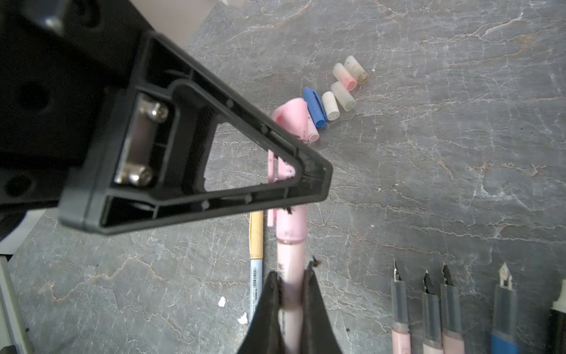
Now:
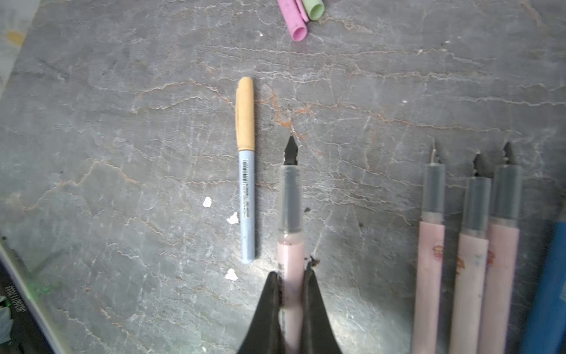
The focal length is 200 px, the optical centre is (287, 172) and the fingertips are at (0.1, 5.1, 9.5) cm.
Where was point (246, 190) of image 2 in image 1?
[255, 294]
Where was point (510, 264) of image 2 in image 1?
out of view
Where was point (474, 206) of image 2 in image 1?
[429, 319]
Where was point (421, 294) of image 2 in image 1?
out of view
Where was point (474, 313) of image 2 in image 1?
out of view
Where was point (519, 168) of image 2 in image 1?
[455, 288]
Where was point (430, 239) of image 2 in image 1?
[400, 348]
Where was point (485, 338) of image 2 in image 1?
out of view
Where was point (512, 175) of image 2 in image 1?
[451, 294]
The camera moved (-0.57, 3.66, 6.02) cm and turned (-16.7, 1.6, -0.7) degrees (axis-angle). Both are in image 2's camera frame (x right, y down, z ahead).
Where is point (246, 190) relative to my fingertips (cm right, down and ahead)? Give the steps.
Match in image 1: (255, 294)
Lens distortion: small, but non-square pixels can throw off triangulation
Depth by eye: about 15.4 cm
Right of the camera = (x - centre x) * depth / focal length = (246 - 287) * 15.4 / 200 = -3.2 cm
Down from the camera = (y - centre y) * depth / focal length = (190 - 172) * 15.4 / 200 = 1.4 cm
From the fingertips = (right, down, depth) - fingertips = (-3.2, 1.4, 15.4) - (0.1, 5.1, 9.5) = (-3.3, -3.7, 5.9) cm
Would closing now pinch that exact spot? no
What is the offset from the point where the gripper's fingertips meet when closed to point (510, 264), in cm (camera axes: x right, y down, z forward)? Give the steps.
Match in image 1: out of view, so can't triangulate
Depth by eye: about 10.1 cm
Right of the camera: about 11.3 cm
Down from the camera: about 4.4 cm
From the fingertips = (right, down, depth) - fingertips = (11.3, 4.4, 10.1) - (0.1, 5.1, 9.5) = (11.2, -0.7, 0.6) cm
Would closing now pinch that exact spot? no
